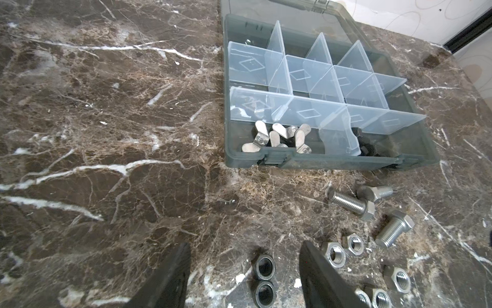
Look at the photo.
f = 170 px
How far is the black nut located at 264,264 from the end effector fingertips (millimeters)? Roughly is fine. 100
You're trying to reach the silver nut located at 397,279. Move left or right? right
What's the forward offset of the silver nut located at 397,279 from the fingertips along the tool axis (millimeters)? Roughly is fine. 58
